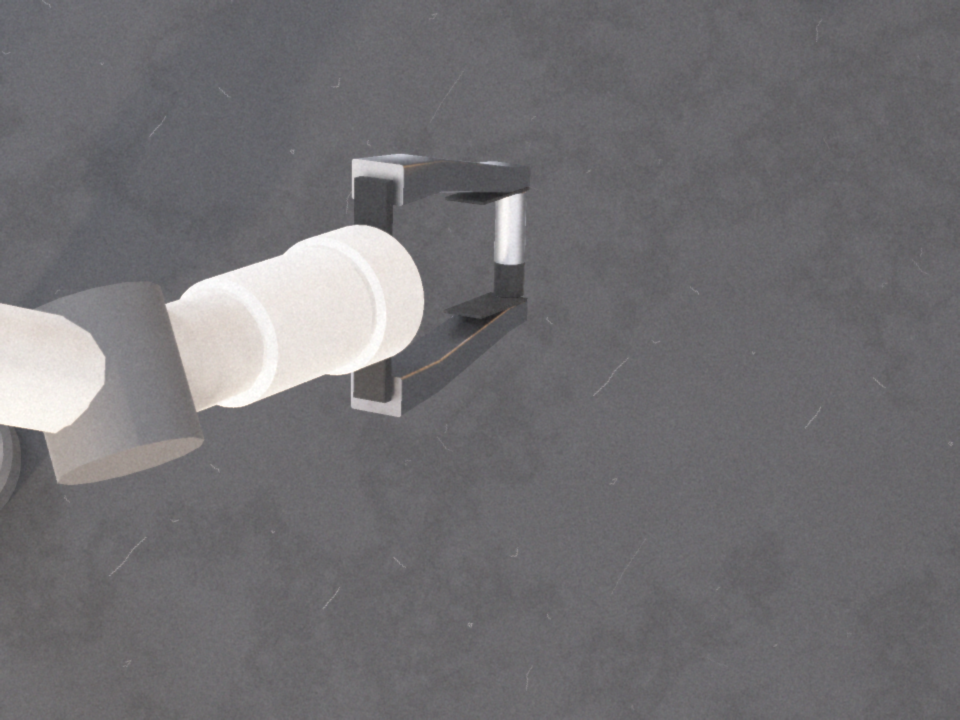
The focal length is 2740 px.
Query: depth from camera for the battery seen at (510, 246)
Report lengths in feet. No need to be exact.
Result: roughly 4 ft
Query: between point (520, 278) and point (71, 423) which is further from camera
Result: point (520, 278)
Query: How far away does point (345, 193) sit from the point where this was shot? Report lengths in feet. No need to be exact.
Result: roughly 5 ft
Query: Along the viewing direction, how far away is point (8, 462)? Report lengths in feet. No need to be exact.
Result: roughly 4 ft
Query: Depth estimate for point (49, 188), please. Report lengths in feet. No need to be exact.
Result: roughly 5 ft
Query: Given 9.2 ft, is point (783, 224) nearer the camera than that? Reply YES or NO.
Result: YES
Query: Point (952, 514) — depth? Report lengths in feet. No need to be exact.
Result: roughly 5 ft
